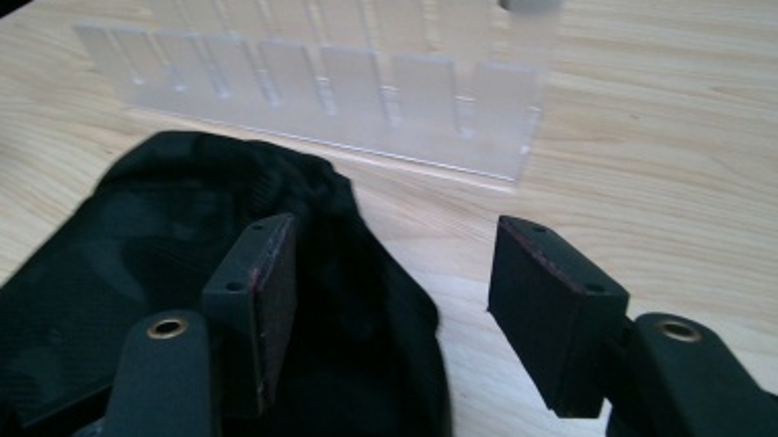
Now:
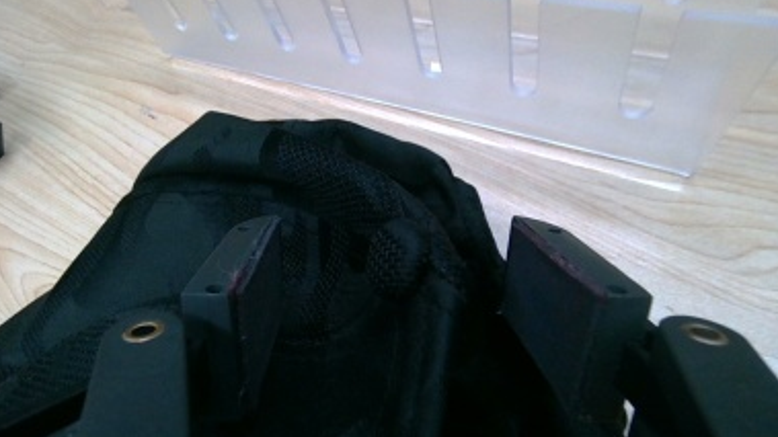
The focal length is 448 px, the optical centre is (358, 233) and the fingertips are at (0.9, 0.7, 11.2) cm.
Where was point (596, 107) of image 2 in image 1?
[445, 135]
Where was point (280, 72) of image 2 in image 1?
[219, 117]
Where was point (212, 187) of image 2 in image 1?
[156, 185]
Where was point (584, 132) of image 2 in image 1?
[440, 153]
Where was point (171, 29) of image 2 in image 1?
[131, 84]
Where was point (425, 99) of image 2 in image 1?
[329, 133]
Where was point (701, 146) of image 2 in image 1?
[520, 160]
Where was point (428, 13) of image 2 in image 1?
[324, 72]
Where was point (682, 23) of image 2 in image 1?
[478, 74]
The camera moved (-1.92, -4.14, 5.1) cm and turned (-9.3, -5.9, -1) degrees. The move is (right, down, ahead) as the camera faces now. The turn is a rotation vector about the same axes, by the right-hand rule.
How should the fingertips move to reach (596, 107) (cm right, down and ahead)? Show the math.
Same point in image 1: (445, 135)
Lens distortion: small
With the camera's turn undone = (445, 135) rotated by (9.3, 5.9, 1) degrees = (503, 53)
Shift in x = 503 - 596 = -93 px
Pixels from centre = 503 - 358 = 145 px
Depth = (focal length * move right - pixels from centre * move ahead) / shift = (448 * (-1.92) - 145 * 5.1) / (-93) = (-860.16 - 739.5) / (-93) = -1599.66 / (-93) = 17.2 cm
Right of the camera = (x - centre x) * depth / focal length = (596 - 358) * 17.2 / 448 = 9.1 cm
Down from the camera = (y - centre y) * depth / focal length = (107 - 233) * 17.2 / 448 = -4.8 cm
From the fingertips = (right, down, depth) - fingertips = (9.1, -4.8, 17.2) - (0.9, 0.7, 11.2) = (8.2, -5.5, 6.0) cm
Between the fingers? no
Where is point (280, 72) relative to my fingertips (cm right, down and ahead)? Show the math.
Same point in image 1: (219, 117)
Lens distortion: small
With the camera's turn undone = (219, 117) rotated by (9.3, 5.9, 1) degrees = (265, 37)
Shift in y = 37 - 72 = -35 px
Pixels from centre = 37 - 233 = -196 px
Depth = (focal length * move down - pixels from centre * move ahead) / shift = (448 * (-4.14) - (-196) * 5.1) / (-35) = (-1854.72 - (-999.6)) / (-35) = -855.12 / (-35) = 24.4 cm
Right of the camera = (x - centre x) * depth / focal length = (280 - 358) * 24.4 / 448 = -4.2 cm
Down from the camera = (y - centre y) * depth / focal length = (72 - 233) * 24.4 / 448 = -8.8 cm
From the fingertips = (right, down, depth) - fingertips = (-4.2, -8.8, 24.4) - (0.9, 0.7, 11.2) = (-5.1, -9.5, 13.2) cm
Between the fingers? no
